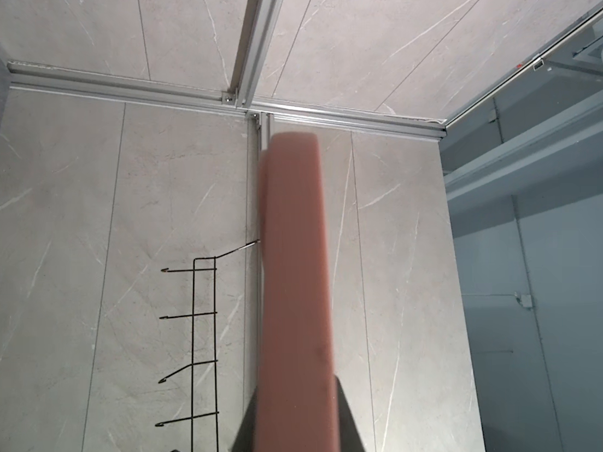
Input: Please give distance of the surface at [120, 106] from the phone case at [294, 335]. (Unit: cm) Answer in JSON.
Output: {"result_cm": 80.4}
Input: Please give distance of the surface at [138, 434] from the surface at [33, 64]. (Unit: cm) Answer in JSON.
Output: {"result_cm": 64.1}
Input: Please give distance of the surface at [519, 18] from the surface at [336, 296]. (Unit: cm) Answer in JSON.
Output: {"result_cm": 57.5}
